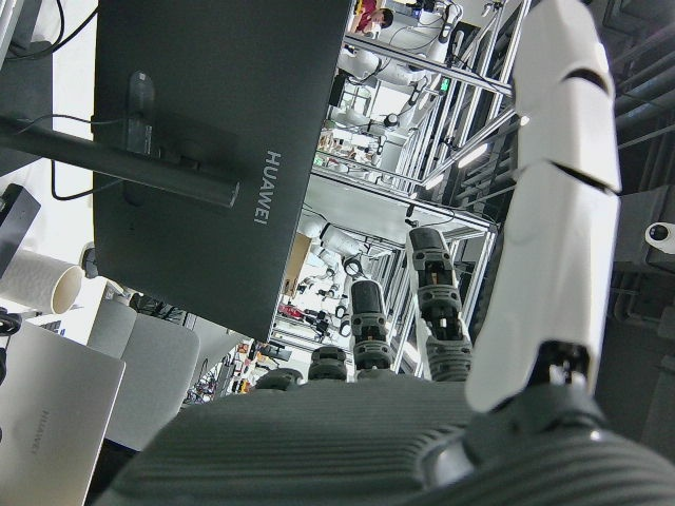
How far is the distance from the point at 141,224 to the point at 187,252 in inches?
3.16

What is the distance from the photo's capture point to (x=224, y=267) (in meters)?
0.73

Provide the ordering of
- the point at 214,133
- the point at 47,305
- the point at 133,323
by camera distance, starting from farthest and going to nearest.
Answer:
1. the point at 133,323
2. the point at 47,305
3. the point at 214,133

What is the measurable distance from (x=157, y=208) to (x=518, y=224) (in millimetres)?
701

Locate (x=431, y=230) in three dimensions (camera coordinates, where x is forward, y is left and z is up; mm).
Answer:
(190, -36, 10)

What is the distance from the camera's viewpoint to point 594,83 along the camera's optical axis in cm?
8.5

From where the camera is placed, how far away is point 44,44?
66.0 centimetres

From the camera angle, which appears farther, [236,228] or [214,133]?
[236,228]

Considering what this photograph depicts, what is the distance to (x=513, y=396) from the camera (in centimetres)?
7.5

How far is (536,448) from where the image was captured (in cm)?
6.3

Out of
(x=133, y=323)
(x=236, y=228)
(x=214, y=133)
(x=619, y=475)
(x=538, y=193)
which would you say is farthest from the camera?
(x=133, y=323)

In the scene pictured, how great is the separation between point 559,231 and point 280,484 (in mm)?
57

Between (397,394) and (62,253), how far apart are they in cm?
96.3

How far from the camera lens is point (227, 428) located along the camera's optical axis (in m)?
0.09

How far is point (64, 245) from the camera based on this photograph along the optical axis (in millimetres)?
901

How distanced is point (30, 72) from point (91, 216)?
372 mm

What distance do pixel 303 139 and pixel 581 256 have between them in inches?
22.48

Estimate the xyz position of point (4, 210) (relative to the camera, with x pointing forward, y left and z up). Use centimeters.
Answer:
(68.2, 46.8, 6.5)

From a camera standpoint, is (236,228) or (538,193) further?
(236,228)

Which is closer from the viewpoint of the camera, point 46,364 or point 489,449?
point 489,449

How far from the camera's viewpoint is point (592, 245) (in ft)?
0.24

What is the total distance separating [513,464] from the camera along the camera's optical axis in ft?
0.21

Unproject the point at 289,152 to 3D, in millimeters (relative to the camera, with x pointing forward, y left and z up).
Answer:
(629, 64, 134)
